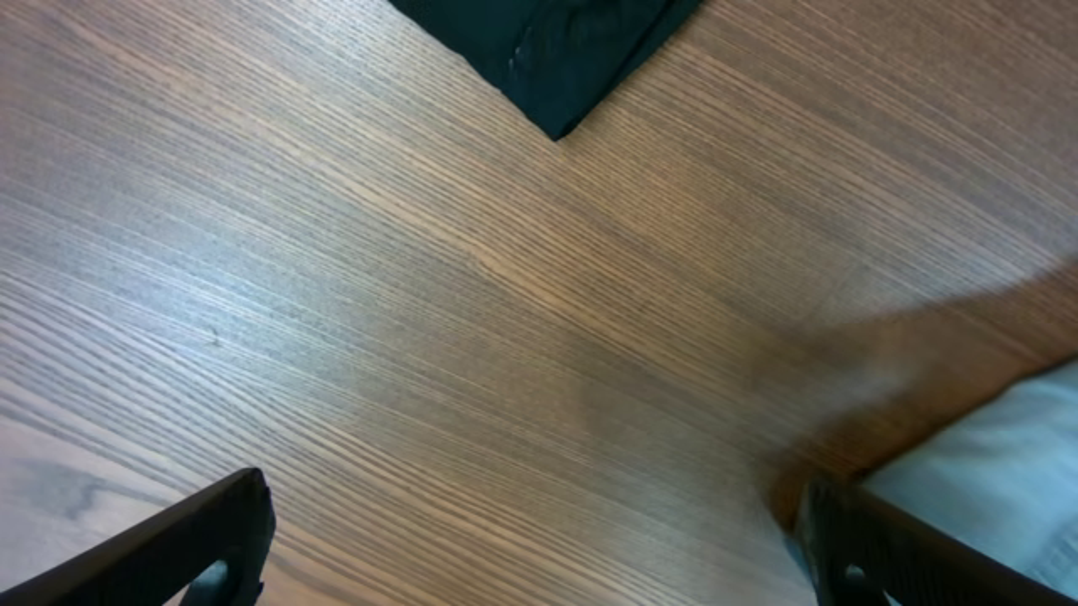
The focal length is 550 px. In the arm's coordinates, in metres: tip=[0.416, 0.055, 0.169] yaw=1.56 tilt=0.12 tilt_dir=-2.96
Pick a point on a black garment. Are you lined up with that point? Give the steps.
Black garment: pixel (551, 49)
Going straight down, the gripper lands at: (548, 250)
Offset right in the picture ≈ 0.000 m
Offset up in the picture ≈ 0.085 m
Picture right, in the arm's axes = (cos(yaw), sin(yaw)) = (cos(1.56), sin(1.56)) = (0.011, 1.000)
Picture up, in the arm's axes = (-sin(yaw), cos(yaw)) = (-1.000, 0.011)
Move = offset right × picture right + offset up × picture up = 0.000 × (0.011, 1.000) + 0.085 × (-1.000, 0.011) = (-0.085, 0.001) m
New position = tip + move = (0.416, 0.055) + (-0.085, 0.001) = (0.331, 0.056) m
Distance to move = √((-0.085)² + 0.001²) = 0.085 m
Lined up (within 0.02 m)? 0.085 ≥ 0.02, so no
